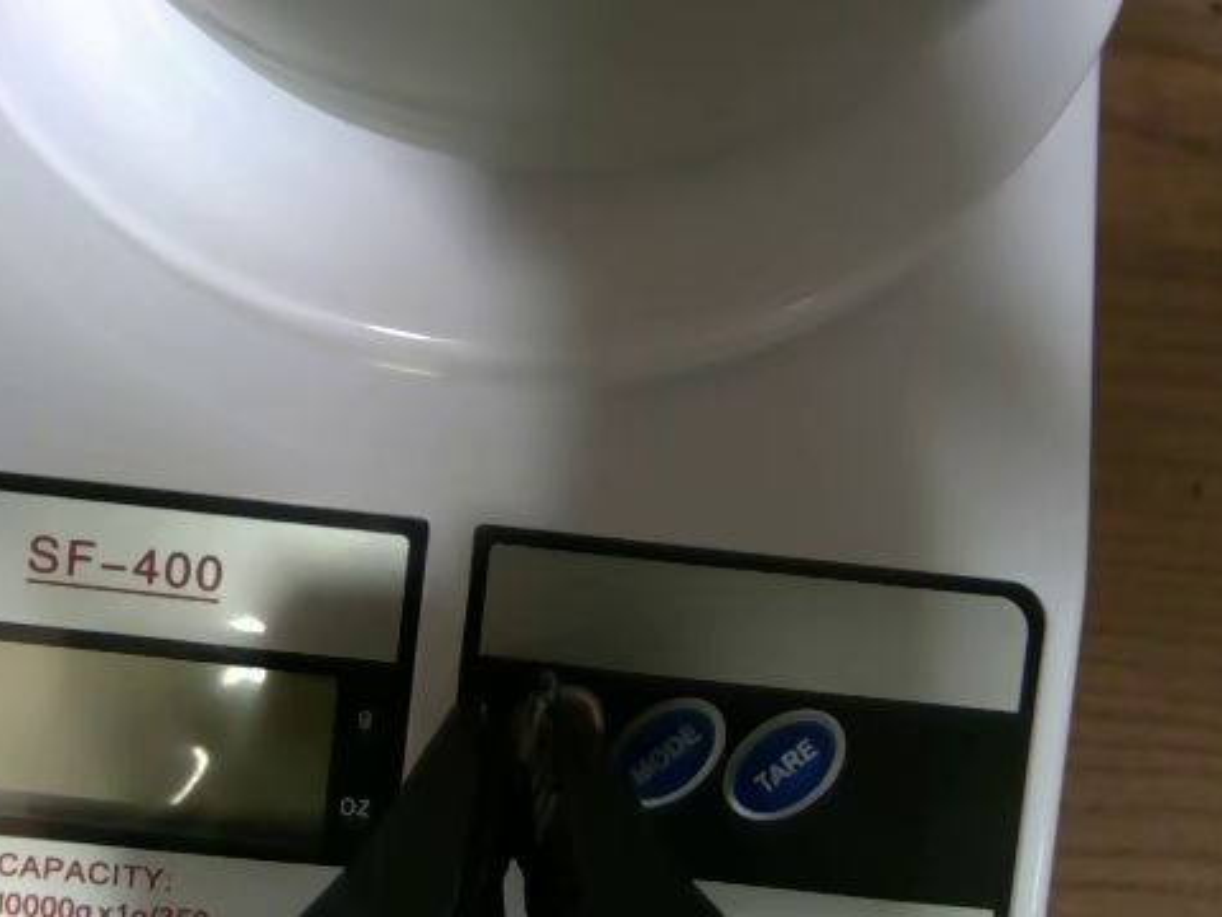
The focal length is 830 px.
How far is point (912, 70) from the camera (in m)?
0.09
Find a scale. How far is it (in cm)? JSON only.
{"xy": [299, 444], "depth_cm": 9.5}
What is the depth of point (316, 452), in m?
0.10
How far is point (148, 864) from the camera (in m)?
0.10
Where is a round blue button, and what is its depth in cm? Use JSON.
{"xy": [673, 739], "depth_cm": 9.6}
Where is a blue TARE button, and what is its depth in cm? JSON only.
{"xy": [793, 752], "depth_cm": 9.7}
